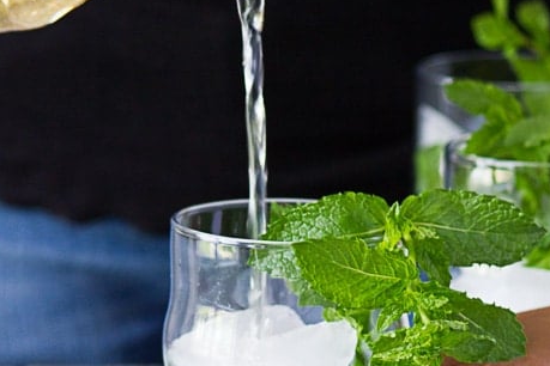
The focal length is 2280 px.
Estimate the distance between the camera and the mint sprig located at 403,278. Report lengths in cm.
approx. 74.8cm
